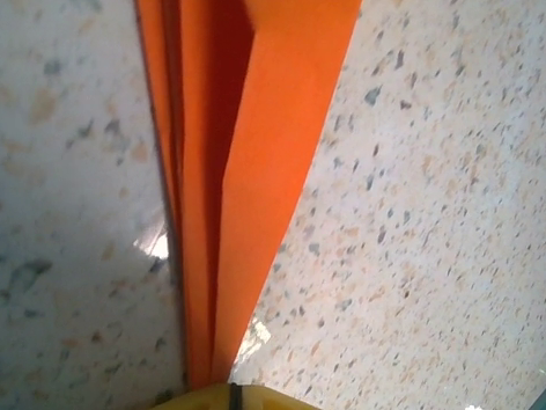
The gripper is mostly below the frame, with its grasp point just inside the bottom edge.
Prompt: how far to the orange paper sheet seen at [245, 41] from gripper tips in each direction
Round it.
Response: 0 centimeters right, then 7 centimeters up, then 0 centimeters forward

